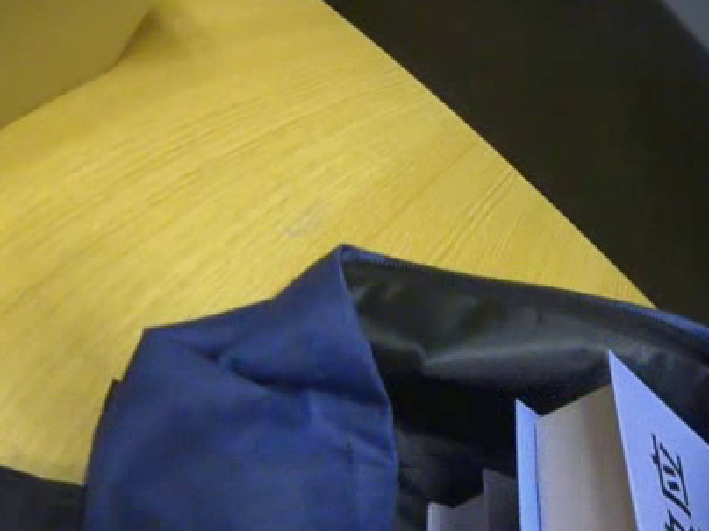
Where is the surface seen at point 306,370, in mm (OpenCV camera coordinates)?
(-16, 35, 168)

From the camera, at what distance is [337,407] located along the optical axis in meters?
0.17

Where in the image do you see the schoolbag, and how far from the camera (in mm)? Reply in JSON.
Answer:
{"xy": [243, 514], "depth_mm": 138}

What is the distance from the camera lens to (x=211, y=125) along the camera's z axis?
272 mm

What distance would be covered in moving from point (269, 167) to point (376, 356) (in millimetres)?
143

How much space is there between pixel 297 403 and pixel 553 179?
325 mm

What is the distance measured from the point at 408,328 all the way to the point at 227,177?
13.2 centimetres

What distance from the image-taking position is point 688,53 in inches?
12.05

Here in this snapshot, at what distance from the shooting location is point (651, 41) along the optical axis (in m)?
0.32

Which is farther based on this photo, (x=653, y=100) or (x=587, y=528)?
(x=653, y=100)

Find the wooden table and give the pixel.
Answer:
(95, 216)

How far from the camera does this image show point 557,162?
1.327 feet

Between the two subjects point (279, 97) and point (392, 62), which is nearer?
point (279, 97)

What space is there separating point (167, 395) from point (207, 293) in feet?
0.21

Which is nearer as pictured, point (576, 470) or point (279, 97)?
point (576, 470)

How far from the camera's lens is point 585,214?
416 mm

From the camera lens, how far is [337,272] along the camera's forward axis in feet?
0.60

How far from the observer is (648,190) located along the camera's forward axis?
1.221 ft

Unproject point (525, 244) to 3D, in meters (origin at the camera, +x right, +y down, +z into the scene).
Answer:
(0.116, -0.017, 0.369)
